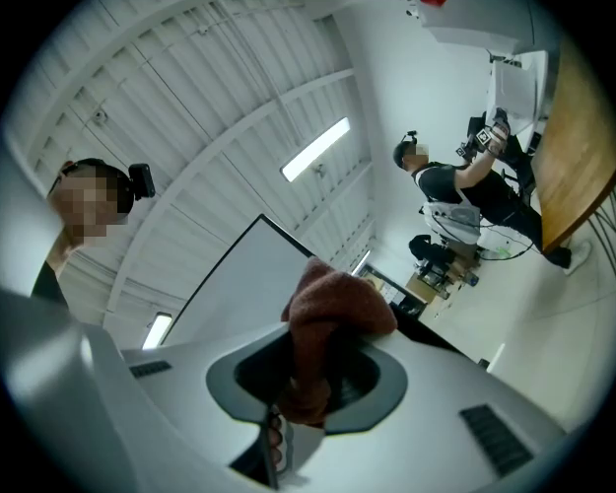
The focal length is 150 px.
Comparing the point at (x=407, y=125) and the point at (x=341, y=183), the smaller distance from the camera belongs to the point at (x=407, y=125).
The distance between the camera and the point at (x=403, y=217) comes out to 10.2 ft.
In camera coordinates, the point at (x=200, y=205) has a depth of 4.4 ft.
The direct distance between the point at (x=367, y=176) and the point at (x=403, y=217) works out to 4.2 ft.
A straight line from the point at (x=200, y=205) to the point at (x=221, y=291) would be 4.2 ft long.
